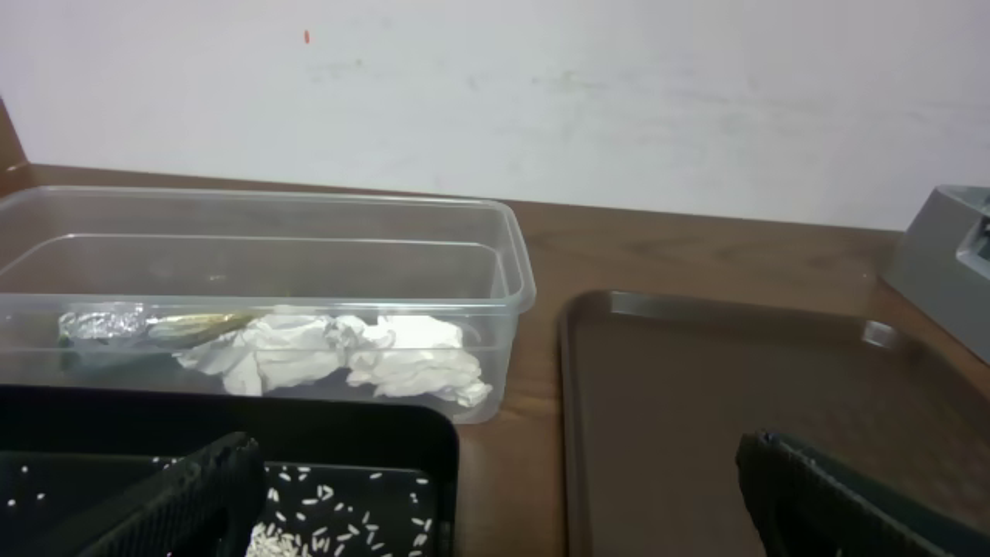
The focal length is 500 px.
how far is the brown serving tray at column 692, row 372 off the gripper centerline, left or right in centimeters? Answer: 14.5 cm right.
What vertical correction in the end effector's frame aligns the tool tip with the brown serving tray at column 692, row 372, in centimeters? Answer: 15.5 cm down.
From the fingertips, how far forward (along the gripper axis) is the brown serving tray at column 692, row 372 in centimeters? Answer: ~23.5 cm.
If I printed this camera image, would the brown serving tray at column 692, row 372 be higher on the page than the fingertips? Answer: Yes.
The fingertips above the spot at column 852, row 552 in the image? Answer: Yes.
